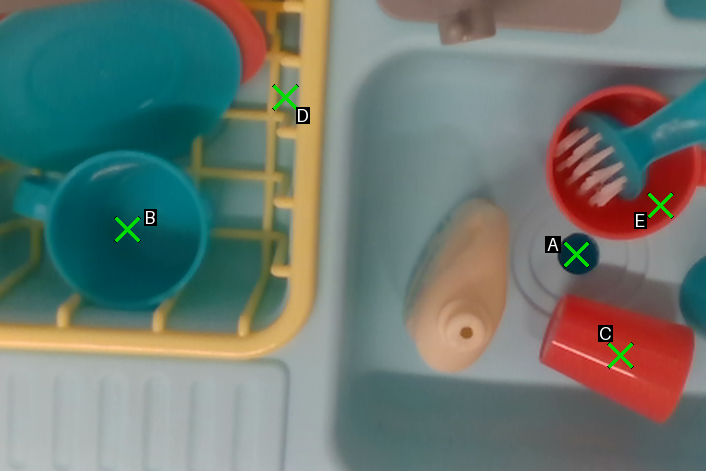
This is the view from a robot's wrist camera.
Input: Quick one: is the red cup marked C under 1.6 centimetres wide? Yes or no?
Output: No
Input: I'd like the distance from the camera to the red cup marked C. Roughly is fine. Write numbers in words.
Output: Forty centimetres
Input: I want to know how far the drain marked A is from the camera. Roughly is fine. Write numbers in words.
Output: Forty-three centimetres
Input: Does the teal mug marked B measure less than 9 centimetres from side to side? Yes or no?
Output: Yes
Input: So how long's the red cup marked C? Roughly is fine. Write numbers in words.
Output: Six centimetres
